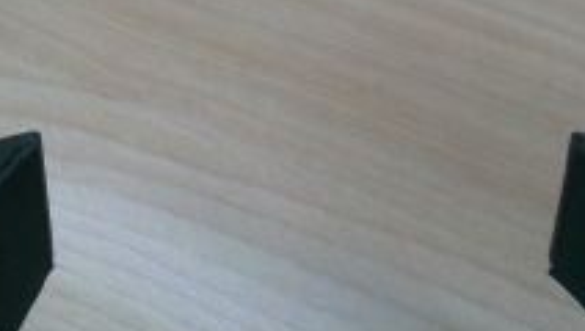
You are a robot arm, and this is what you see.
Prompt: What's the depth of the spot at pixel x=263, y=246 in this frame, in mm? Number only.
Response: 153

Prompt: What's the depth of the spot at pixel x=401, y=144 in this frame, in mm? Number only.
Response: 168

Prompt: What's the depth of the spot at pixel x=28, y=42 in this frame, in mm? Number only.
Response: 193

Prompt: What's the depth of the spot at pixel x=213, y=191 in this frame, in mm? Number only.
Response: 162

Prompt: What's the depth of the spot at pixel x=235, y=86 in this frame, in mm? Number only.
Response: 180

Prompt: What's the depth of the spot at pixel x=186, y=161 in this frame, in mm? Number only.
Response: 167

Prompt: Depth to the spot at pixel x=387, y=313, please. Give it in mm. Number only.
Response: 144

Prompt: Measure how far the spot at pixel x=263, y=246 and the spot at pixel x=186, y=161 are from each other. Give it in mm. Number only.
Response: 34

